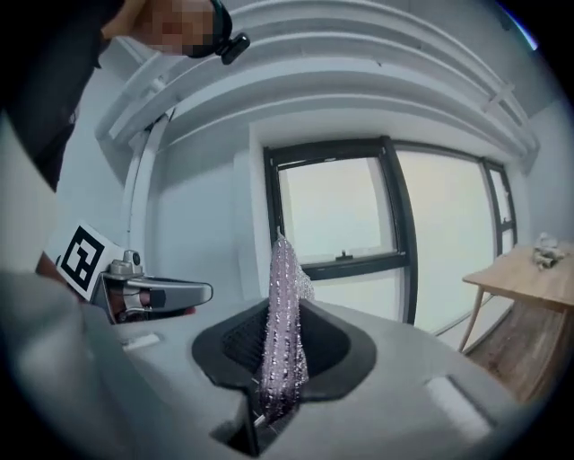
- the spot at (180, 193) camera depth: 26.3 inches
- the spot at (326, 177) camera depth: 35.8 inches
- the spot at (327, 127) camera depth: 28.4 inches
